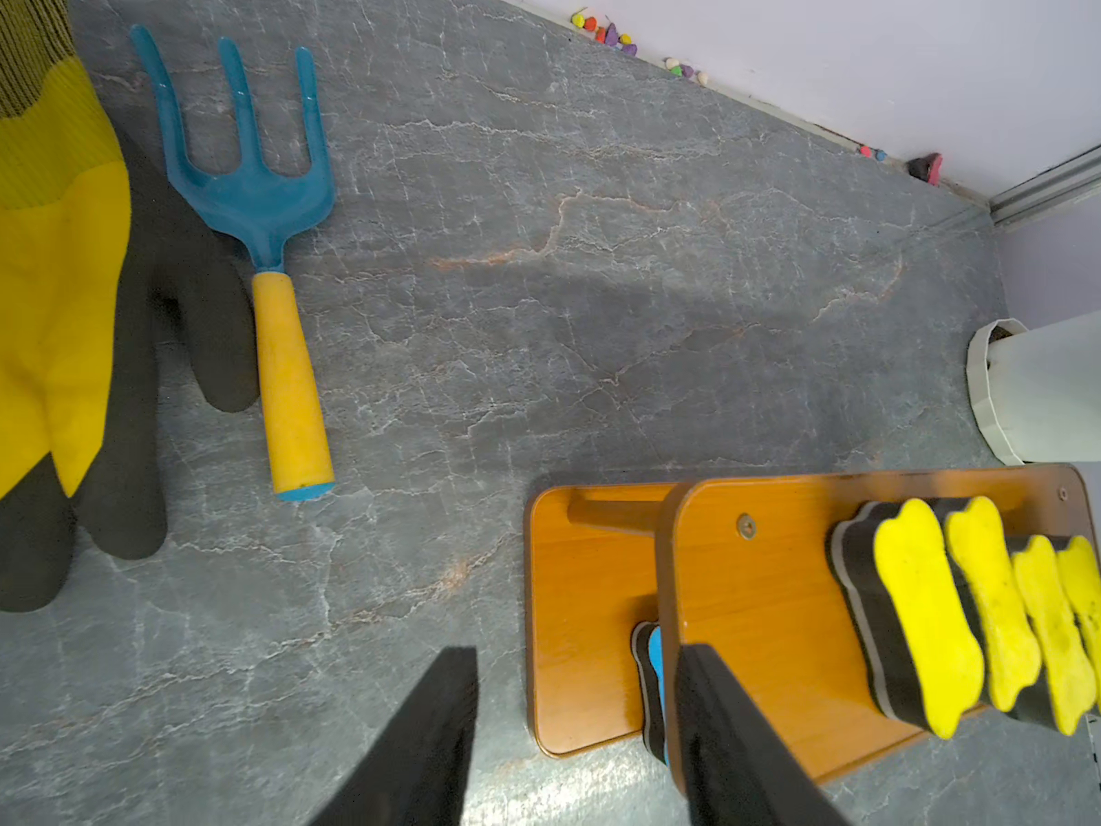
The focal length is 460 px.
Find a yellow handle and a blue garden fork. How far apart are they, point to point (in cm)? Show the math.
Yellow handle: at (290, 400), depth ≈ 21.2 cm
Blue garden fork: at (258, 204), depth ≈ 23.0 cm
Gap across the image ≈ 9.5 cm
Depth gap = 23.0 - 21.2 = 1.8 cm
Distance = √(gap across the image² + depth gap²) = √(9.5² + 1.8²) = 9.7 cm
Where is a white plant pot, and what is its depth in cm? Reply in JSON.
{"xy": [1066, 400], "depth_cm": 43.7}
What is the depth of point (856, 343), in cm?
43.0
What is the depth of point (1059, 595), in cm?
19.6
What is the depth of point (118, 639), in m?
0.191
